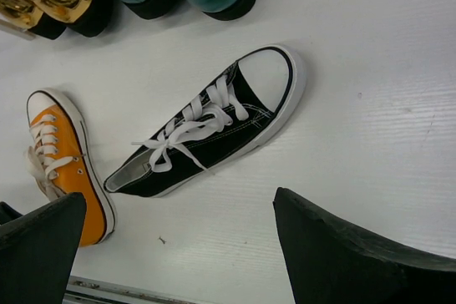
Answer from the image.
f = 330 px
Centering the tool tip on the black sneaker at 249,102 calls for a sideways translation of 67 millimetres right.
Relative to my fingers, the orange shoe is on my left.
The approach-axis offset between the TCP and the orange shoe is 200 millimetres.
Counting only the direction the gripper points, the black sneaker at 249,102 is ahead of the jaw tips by 179 millimetres.
